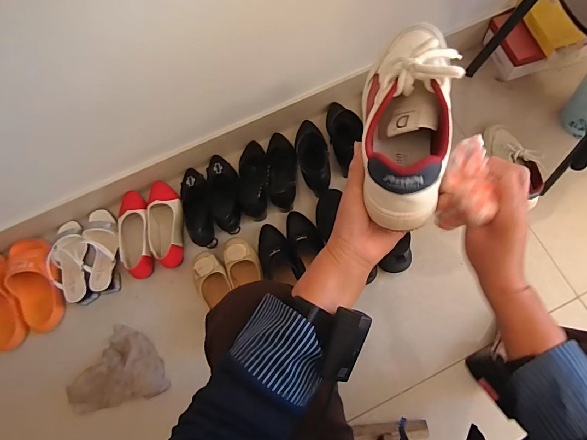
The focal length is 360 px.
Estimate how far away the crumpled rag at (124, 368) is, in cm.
88.6
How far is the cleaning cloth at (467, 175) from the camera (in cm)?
38.3
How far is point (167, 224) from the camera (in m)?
0.943
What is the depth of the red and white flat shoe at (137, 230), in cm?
95.6
